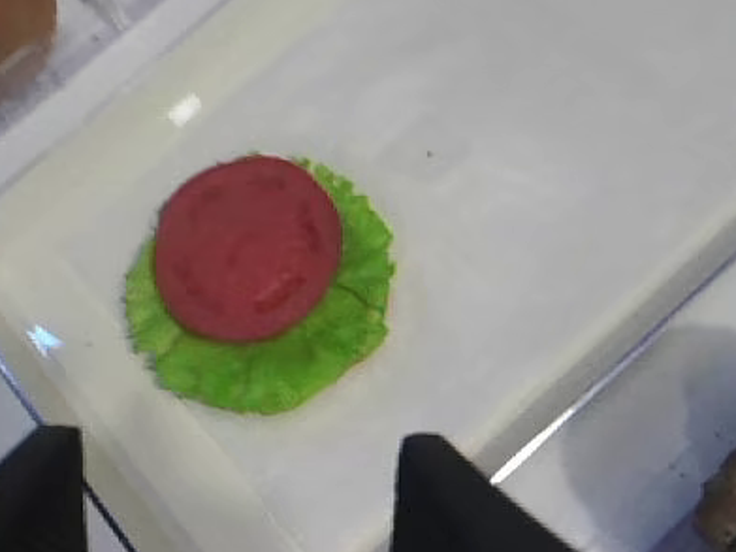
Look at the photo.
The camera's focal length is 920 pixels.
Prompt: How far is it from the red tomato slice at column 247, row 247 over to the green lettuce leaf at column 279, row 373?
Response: 5.6 centimeters.

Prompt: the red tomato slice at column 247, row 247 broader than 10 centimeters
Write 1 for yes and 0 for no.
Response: 0

